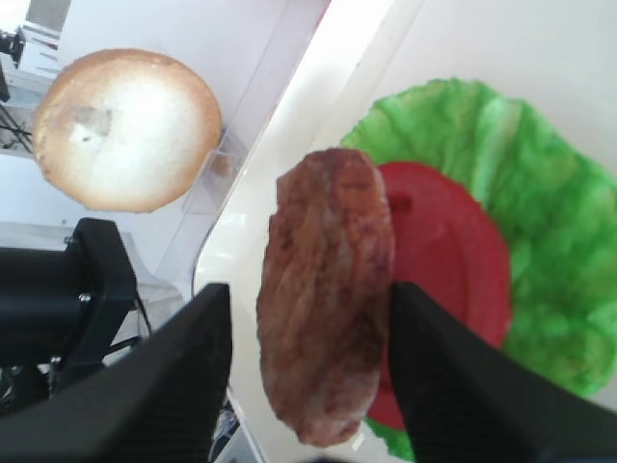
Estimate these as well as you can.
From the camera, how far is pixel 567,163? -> about 128 mm
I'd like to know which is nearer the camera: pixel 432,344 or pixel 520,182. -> pixel 432,344
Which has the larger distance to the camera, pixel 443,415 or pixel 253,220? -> pixel 253,220
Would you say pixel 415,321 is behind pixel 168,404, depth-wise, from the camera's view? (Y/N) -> Y
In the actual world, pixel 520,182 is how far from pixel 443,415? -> about 81 mm
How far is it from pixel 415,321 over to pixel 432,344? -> about 10 mm
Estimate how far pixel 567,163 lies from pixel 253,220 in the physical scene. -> about 161 mm
